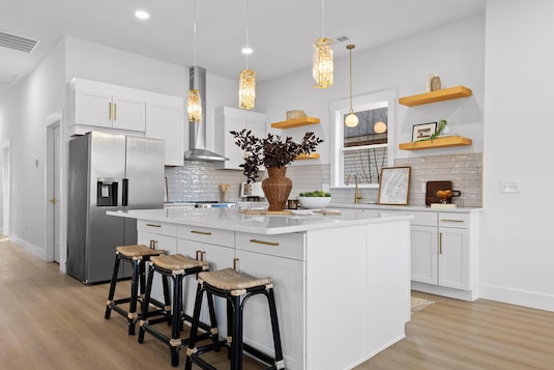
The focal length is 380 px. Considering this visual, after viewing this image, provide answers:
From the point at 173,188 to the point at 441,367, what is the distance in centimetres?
465

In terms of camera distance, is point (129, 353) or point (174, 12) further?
point (174, 12)

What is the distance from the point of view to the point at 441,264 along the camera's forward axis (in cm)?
388

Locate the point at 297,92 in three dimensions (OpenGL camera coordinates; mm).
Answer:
(347, 1545, -6409)

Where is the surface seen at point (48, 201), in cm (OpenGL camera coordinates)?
(-342, -25, -564)

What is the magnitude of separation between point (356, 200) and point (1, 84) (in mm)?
7068

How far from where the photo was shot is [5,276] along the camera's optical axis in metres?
4.67

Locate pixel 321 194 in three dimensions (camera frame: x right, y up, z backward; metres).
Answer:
(0.36, -0.08, -3.04)

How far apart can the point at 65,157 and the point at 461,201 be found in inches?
194

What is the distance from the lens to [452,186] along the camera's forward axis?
4.43 m

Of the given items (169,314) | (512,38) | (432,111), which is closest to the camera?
(169,314)

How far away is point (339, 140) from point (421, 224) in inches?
86.5

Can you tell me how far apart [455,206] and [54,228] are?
5482 mm

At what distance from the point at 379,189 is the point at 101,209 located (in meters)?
3.50

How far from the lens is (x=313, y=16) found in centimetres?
442

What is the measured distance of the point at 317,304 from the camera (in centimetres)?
202

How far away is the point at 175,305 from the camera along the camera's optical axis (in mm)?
2328

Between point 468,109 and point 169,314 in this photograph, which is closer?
point 169,314

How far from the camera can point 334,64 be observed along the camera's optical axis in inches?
228

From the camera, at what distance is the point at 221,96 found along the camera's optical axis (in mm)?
6713

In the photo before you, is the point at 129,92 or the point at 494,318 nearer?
the point at 494,318

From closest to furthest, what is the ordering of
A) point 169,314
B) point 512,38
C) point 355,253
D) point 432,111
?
point 355,253 → point 169,314 → point 512,38 → point 432,111

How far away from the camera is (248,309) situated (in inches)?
89.7
